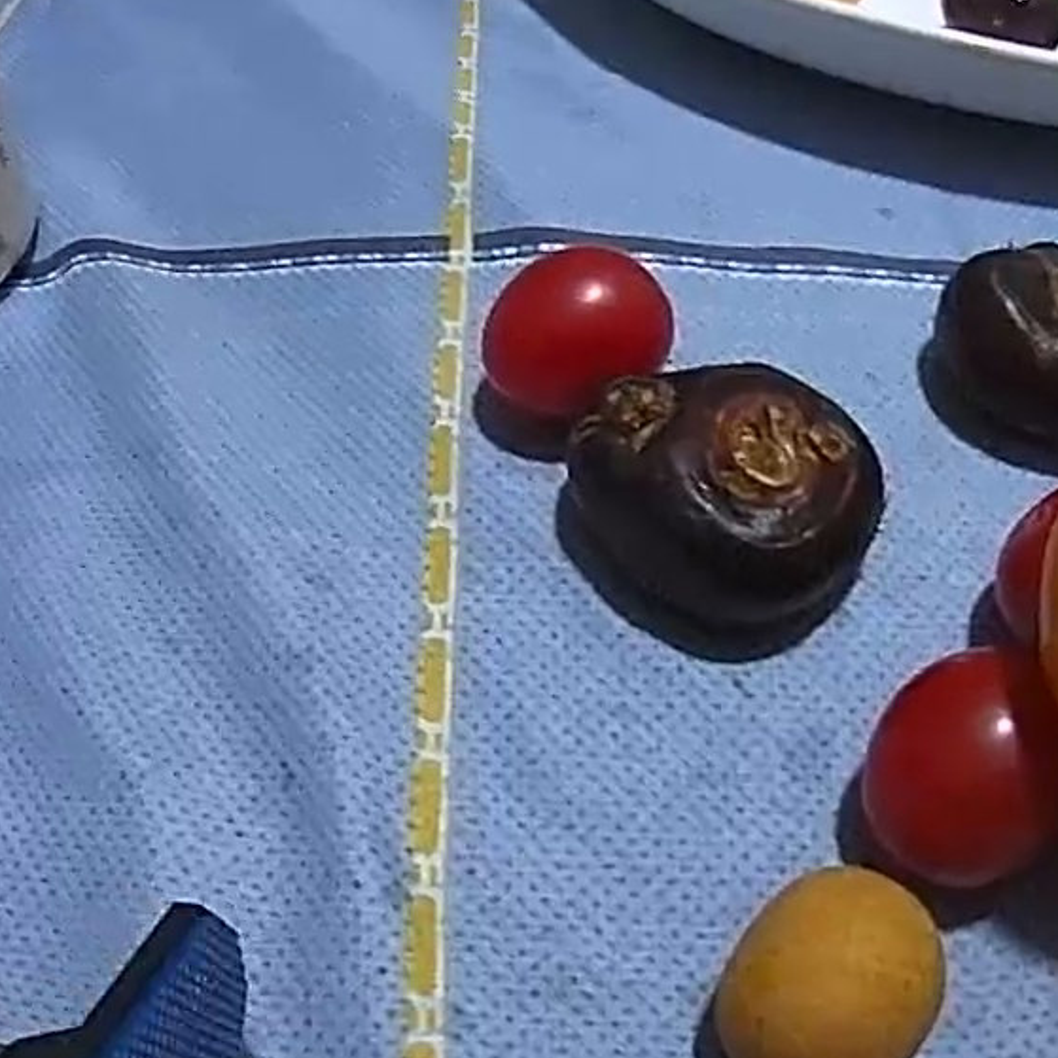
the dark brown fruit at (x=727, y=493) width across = 5 cm.
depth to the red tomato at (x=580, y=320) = 18 cm.
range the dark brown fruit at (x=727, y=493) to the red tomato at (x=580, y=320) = 4 cm.
